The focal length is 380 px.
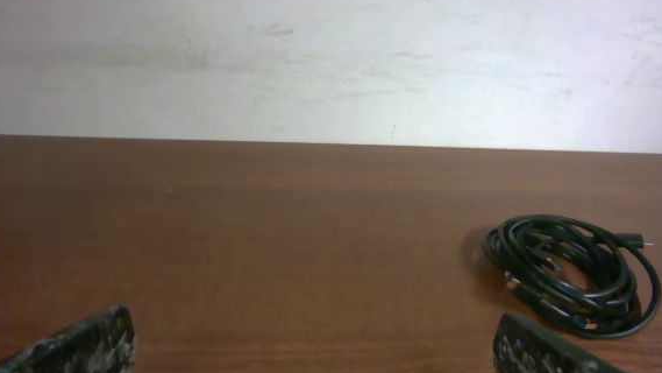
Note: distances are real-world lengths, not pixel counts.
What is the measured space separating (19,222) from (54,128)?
26.1 cm

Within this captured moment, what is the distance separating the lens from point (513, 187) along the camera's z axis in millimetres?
521

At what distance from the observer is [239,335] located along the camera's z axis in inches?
11.46

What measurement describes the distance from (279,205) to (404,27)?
313 mm

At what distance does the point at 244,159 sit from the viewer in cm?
56.0

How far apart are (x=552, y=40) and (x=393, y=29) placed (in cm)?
23.5

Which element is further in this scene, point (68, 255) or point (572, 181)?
point (572, 181)

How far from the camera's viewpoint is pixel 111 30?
1.738 ft

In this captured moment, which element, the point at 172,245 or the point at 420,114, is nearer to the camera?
the point at 172,245

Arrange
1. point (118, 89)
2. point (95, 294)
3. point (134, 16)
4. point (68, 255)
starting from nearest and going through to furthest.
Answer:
point (95, 294) < point (68, 255) < point (134, 16) < point (118, 89)

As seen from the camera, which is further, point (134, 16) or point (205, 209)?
point (134, 16)

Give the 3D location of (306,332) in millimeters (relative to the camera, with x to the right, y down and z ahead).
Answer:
(-20, 116, 296)

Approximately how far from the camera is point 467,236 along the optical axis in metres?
0.418

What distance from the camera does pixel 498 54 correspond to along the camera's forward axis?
567 mm

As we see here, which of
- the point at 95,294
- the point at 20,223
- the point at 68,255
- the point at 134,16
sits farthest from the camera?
the point at 134,16

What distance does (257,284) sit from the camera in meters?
0.339

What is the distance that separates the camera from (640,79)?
1.951ft

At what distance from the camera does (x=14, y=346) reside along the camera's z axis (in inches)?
10.62

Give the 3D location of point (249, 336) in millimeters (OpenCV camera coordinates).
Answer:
(-64, 117, 291)

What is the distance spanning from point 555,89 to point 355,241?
0.434 metres

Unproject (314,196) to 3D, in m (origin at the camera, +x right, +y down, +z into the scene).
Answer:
(-0.021, 0.013, 0.478)

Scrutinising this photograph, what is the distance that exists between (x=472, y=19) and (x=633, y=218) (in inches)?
13.08

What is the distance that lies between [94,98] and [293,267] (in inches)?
17.66
